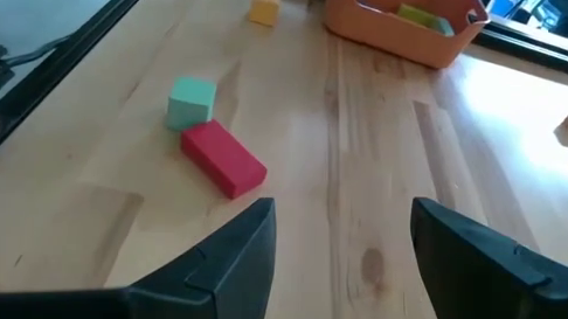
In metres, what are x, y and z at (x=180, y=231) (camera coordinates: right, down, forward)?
(-0.063, 0.044, 0.239)

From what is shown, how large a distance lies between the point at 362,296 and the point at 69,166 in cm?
20.3

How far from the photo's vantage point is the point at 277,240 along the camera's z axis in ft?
0.823

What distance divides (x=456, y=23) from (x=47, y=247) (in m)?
0.542

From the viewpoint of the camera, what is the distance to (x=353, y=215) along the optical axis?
28.0cm

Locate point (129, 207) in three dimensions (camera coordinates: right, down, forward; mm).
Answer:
(-95, 29, 242)

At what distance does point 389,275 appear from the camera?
0.252 metres

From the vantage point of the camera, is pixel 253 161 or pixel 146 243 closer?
pixel 146 243

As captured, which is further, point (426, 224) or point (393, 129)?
point (393, 129)

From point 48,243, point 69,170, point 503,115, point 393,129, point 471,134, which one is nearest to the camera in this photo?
point 48,243

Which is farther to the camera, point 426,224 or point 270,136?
point 270,136

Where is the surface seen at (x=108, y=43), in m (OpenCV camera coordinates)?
(-0.158, -0.105, 0.351)

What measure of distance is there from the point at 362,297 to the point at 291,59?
0.266m

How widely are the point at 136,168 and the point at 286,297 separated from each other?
13.1cm

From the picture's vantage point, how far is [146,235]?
0.232 m

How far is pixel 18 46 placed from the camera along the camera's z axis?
1605 millimetres

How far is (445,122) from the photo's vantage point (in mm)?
401

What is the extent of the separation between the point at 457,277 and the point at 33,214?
0.759 ft

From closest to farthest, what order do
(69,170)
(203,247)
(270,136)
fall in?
(203,247) → (69,170) → (270,136)

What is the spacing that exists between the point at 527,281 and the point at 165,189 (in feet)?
0.756

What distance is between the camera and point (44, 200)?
232mm

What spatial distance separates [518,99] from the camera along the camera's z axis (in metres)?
0.488

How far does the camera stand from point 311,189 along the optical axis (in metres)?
0.288
